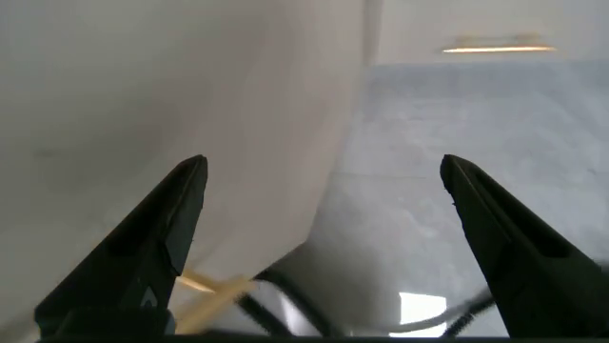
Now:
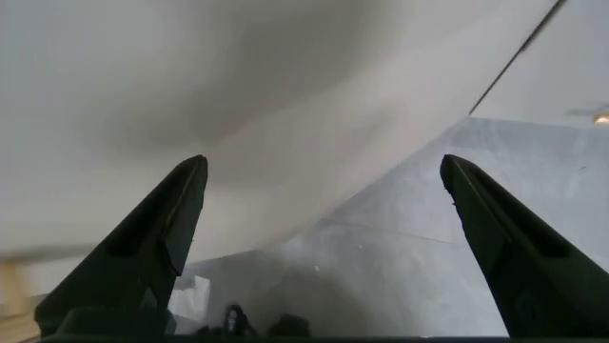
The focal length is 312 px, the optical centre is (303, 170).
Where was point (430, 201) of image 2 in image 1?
[353, 142]
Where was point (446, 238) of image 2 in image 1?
[368, 171]
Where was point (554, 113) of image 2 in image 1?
[427, 51]
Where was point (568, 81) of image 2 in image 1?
[419, 19]
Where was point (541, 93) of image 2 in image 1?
[409, 33]
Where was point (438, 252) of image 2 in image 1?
[362, 183]
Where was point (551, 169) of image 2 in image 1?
[444, 104]
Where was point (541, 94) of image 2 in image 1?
[409, 34]
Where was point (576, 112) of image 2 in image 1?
[441, 48]
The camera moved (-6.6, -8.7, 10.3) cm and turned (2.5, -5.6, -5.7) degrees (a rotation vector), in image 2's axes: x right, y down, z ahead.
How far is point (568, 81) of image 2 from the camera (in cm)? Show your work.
Match in image 1: (419, 19)
Lens distortion: small
Without the rotation = (419, 19) rotated by (-2.5, 5.6, 5.7) degrees = (467, 43)
Parallax in x = 467 − 568 = -101 px
Pixels from centre = 467 − 303 = 164 px
Depth = (focal length × move right − pixels from centre × move ahead) ÷ parallax = (312 × (-6.6) − 164 × 10.3) ÷ (-101) = (-2059.2 − 1689.2) ÷ (-101) = -3748.4 ÷ (-101) = 37.1 cm
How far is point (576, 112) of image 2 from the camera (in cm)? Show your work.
Match in image 1: (441, 48)
Lens distortion: small
Without the rotation = (441, 48) rotated by (-2.5, 5.6, 5.7) degrees = (488, 74)
Parallax in x = 488 − 576 = -88 px
Pixels from centre = 488 − 303 = 185 px
Depth = (focal length × move right − pixels from centre × move ahead) ÷ parallax = (312 × (-6.6) − 185 × 10.3) ÷ (-88) = (-2059.2 − 1905.5) ÷ (-88) = -3964.7 ÷ (-88) = 45.1 cm
